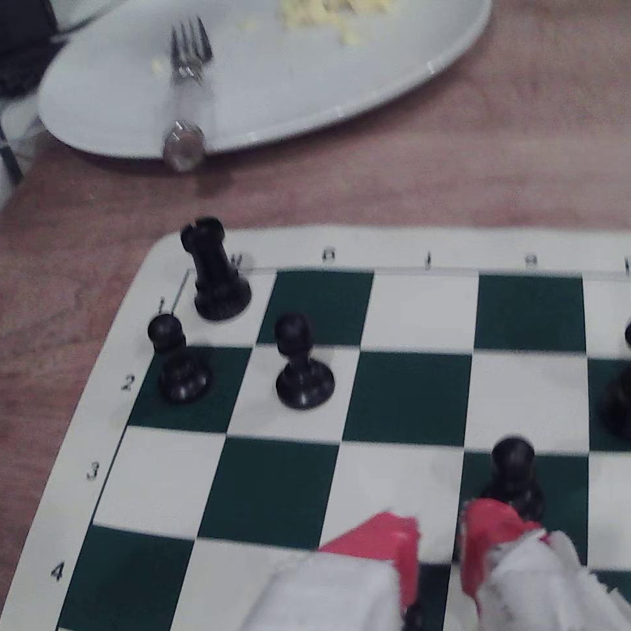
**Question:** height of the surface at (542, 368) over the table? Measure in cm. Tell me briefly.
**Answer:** It's 0.0 centimetres up.

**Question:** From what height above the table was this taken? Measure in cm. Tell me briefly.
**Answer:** The camera is at 19.5 centimetres.

